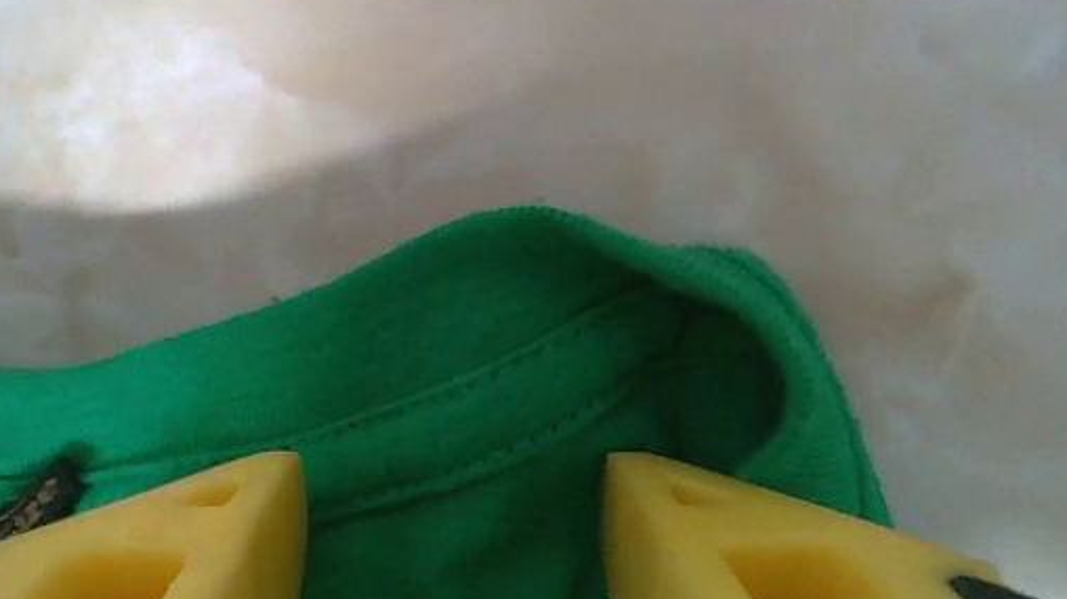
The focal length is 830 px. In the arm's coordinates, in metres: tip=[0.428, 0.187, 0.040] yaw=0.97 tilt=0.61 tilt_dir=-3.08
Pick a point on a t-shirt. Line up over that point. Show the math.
T-shirt: at (471, 362)
Where the gripper would land: (474, 477)
Gap right in the image ≈ -0.001 m
Gap up in the image ≈ 0.012 m
Image right, in the arm's axes = (cos(yaw), sin(yaw)) = (cos(0.97), sin(0.97)) = (0.565, 0.825)
Image up, in the arm's axes = (-sin(yaw), cos(yaw)) = (-0.825, 0.565)
Move = gap right * image right + gap up * image up = -0.001 * (0.565, 0.825) + 0.012 * (-0.825, 0.565) = (-0.010, 0.006) m
Target = tip + move = (0.428, 0.187) + (-0.010, 0.006) = (0.418, 0.193) m
Length of the move = sqrt((-0.010)^2 + 0.006^2) = 0.012 m
Already lined up (within 0.02 m)? 0.012 < 0.02, so yes
